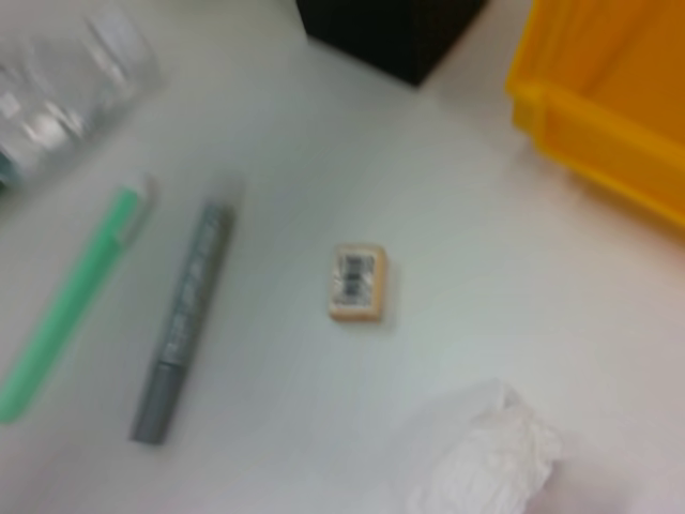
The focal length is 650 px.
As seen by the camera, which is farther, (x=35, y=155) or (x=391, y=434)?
(x=35, y=155)

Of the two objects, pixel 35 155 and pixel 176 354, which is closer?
pixel 176 354

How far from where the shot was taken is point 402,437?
10.09 inches

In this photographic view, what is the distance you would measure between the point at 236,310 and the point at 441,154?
0.12 m

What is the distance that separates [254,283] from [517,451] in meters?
0.13

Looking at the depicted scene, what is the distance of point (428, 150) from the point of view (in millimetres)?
305

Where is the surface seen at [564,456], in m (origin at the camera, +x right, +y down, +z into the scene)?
(0.080, 0.074, 0.244)

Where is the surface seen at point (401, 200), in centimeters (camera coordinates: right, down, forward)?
(2.4, -2.7, 29.7)

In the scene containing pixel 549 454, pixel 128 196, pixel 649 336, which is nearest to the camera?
pixel 549 454

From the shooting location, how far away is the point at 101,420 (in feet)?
0.91

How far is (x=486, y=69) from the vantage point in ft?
1.04

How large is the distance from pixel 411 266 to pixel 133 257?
0.13 m

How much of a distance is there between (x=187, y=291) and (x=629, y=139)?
0.18 metres

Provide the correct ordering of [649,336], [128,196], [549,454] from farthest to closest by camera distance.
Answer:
[128,196]
[649,336]
[549,454]

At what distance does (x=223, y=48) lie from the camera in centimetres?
35.1

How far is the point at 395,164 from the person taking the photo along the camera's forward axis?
0.30m

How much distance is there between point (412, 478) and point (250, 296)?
104 mm

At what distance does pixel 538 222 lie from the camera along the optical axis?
0.28 m

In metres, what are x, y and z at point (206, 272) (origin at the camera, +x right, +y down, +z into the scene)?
(-0.064, 0.006, 0.289)

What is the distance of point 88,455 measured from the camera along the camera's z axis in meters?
0.27

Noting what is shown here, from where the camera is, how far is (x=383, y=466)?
9.98 inches

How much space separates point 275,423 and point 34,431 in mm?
106

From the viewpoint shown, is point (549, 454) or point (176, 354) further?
point (176, 354)
